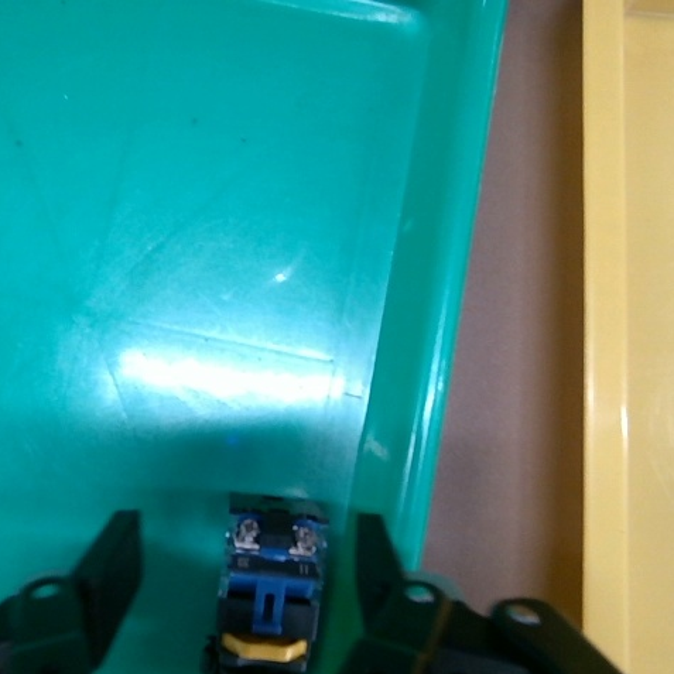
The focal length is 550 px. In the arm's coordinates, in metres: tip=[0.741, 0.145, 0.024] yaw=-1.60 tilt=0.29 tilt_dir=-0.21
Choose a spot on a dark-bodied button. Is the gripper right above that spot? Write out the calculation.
Dark-bodied button: pixel (272, 594)
Spot straight below the gripper: (251, 540)
Gap right in the image ≈ 0.006 m
Gap up in the image ≈ -0.014 m
Image right, in the arm's axes = (cos(yaw), sin(yaw)) = (cos(-1.60), sin(-1.60)) = (-0.029, -1.000)
Image up, in the arm's axes = (-sin(yaw), cos(yaw)) = (1.000, -0.029)
Move = gap right × image right + gap up × image up = 0.006 × (-0.029, -1.000) + (-0.014) × (1.000, -0.029) = (-0.014, -0.006) m
Goal = tip + move = (0.741, 0.145) + (-0.014, -0.006) = (0.727, 0.139) m
Length of the move = √((-0.014)² + (-0.006)²) = 0.015 m
Lined up (within 0.02 m)? 0.015 < 0.02, so yes
